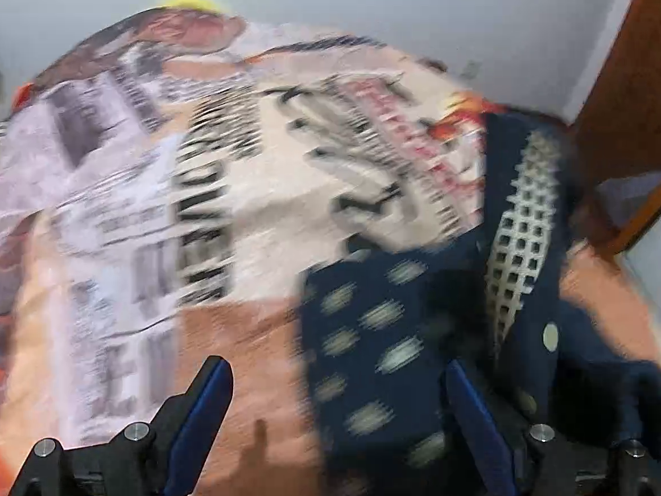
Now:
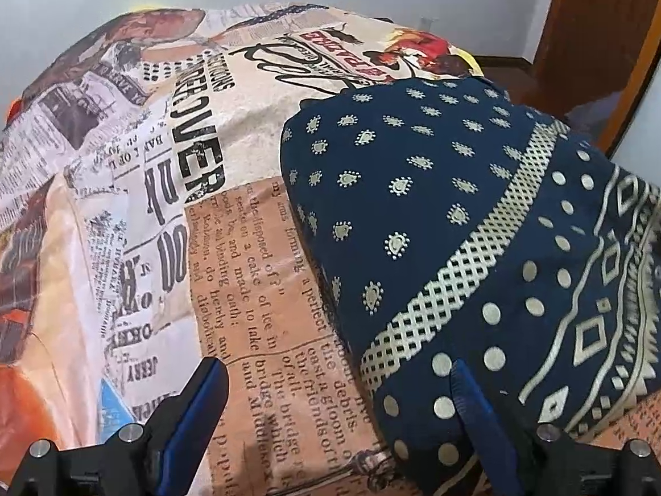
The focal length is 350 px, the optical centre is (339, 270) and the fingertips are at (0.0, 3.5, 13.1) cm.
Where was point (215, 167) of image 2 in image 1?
[223, 264]
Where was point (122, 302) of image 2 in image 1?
[103, 395]
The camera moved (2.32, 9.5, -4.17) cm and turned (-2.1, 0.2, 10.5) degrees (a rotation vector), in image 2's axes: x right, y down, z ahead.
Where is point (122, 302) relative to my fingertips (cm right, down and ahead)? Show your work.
Match in image 1: (103, 395)
Lens distortion: too large to triangulate
Depth by eye ≈ 25.9 cm
Right of the camera ≈ -18.8 cm
Down from the camera ≈ 2.8 cm
From the fingertips = (right, down, depth) - fingertips = (-18.8, 2.8, 25.9) - (0.0, 3.5, 13.1) = (-18.8, -0.7, 12.8) cm
If I closed now, would that point be between the fingertips? no
